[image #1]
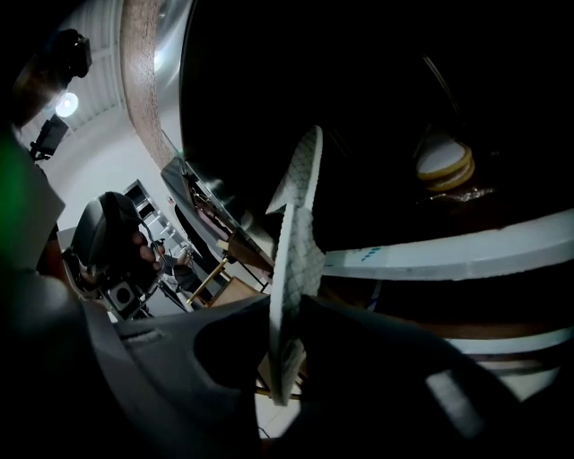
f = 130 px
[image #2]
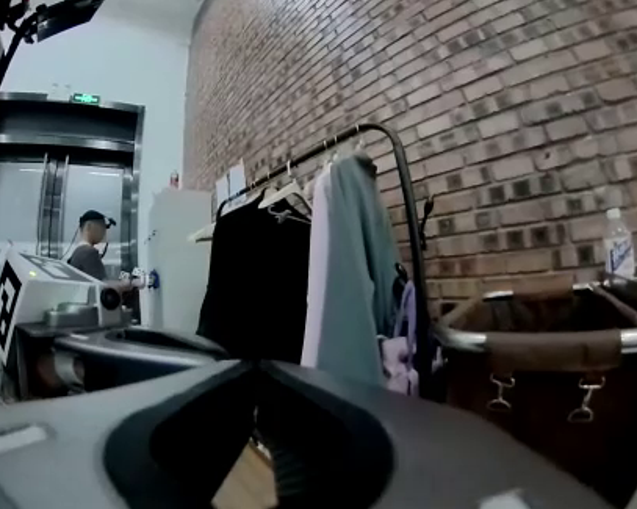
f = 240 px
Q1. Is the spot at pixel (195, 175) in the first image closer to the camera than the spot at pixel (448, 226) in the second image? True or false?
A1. True.

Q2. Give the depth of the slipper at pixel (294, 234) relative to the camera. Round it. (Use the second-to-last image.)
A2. 4 in.

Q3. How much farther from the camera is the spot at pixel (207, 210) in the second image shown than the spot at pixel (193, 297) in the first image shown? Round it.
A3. 41 in.

